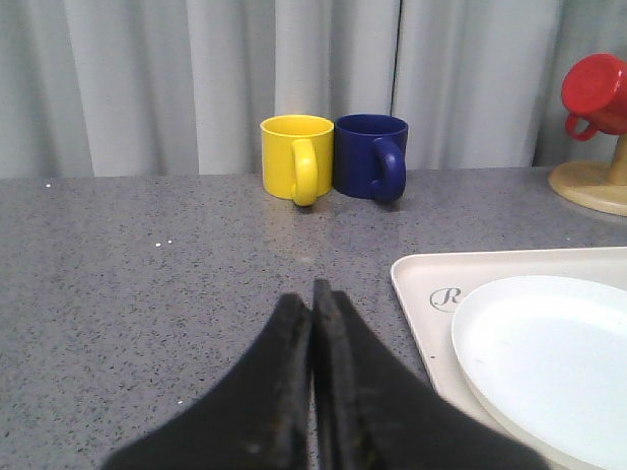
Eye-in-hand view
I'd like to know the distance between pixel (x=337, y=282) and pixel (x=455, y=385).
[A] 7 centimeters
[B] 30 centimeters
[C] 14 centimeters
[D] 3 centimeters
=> C
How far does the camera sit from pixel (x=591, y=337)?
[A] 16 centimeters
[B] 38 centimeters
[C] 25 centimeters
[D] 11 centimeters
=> B
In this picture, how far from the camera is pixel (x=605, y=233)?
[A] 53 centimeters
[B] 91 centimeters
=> A
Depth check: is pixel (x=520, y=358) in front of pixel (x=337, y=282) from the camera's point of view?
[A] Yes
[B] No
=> A
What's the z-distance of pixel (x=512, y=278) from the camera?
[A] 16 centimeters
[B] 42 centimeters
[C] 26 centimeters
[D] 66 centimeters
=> B
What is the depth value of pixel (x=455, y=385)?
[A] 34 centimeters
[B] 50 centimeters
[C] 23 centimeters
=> A
